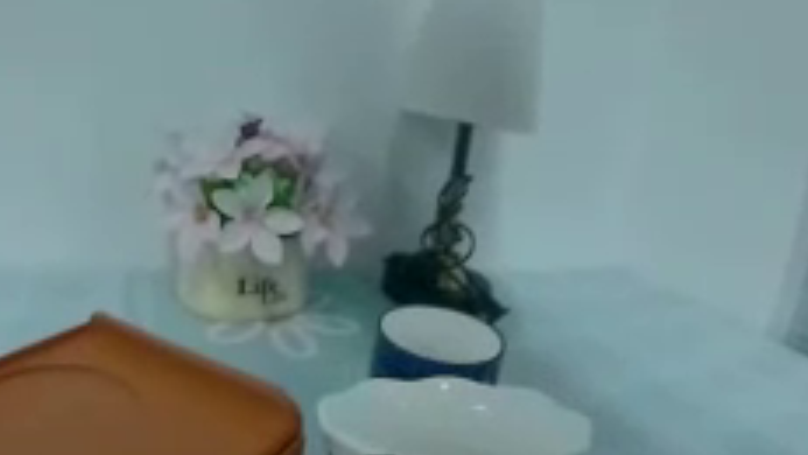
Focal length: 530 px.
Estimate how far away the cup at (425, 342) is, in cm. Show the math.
Actual size ~ 7.4 cm
Opposite edges: (376, 341), (502, 346)
Apparent size = sqrt((502 - 376)**2 + (346 - 341)**2) = 126 px
Depth = focal length * actual size / apparent size = 530 * 7.4 / 126 = 31.1 cm
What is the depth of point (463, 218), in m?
0.695
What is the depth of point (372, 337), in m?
0.490
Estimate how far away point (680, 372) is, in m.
0.500
